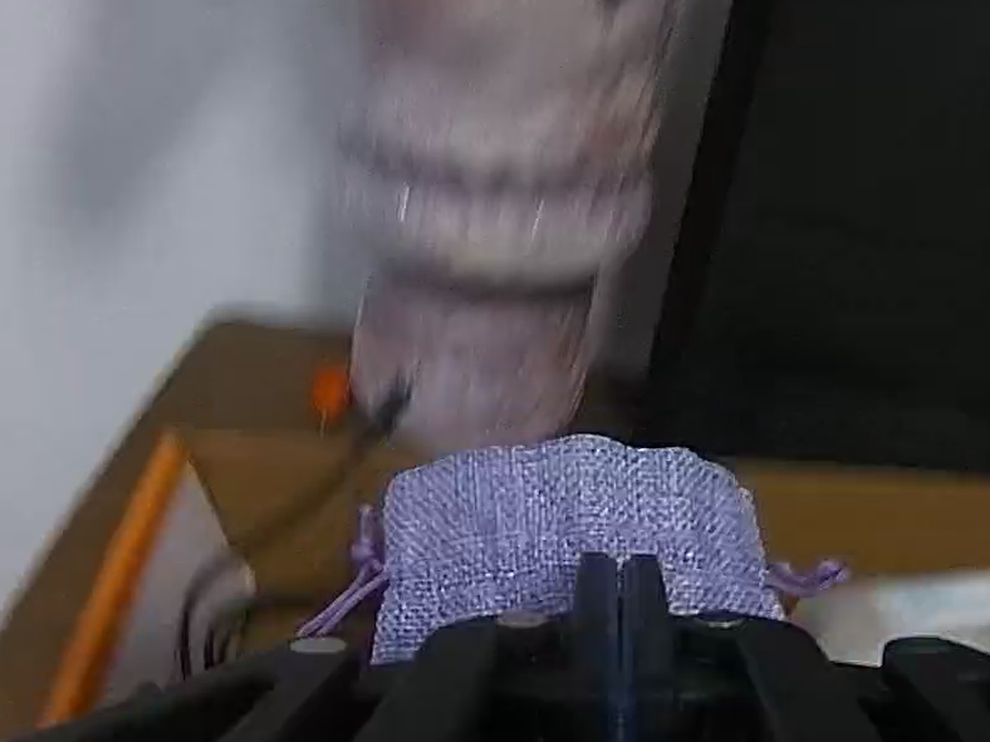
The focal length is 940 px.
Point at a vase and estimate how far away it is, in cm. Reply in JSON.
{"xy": [499, 137], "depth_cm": 31.3}
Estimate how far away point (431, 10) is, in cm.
29.5
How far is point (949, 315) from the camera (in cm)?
36.4
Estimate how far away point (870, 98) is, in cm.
32.4
